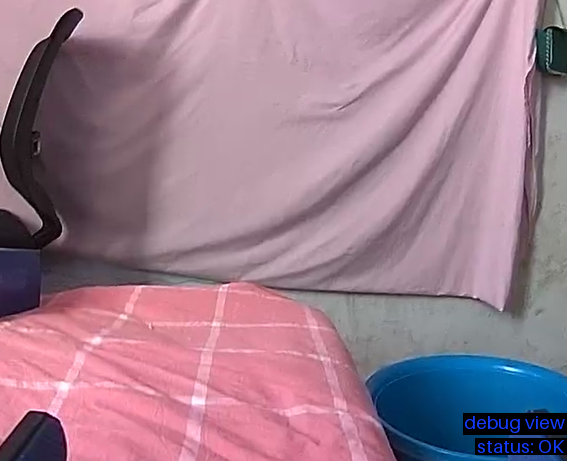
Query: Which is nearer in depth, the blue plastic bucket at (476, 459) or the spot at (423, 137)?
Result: The blue plastic bucket at (476, 459).
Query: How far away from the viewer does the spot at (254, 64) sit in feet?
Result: 4.4 feet.
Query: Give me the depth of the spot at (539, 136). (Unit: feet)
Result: 4.6 feet.
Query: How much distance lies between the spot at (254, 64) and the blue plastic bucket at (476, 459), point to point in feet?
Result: 3.8 feet.
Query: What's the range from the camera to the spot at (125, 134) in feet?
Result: 4.4 feet.
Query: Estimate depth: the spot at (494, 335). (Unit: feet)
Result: 4.8 feet.
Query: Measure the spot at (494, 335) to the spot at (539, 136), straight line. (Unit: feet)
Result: 2.0 feet.
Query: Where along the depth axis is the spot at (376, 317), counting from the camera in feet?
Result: 4.8 feet.
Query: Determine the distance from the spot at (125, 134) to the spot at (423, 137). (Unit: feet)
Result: 2.6 feet.
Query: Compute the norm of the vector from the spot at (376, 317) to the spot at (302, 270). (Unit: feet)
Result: 0.9 feet.
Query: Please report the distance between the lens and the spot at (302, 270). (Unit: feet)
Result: 4.6 feet.
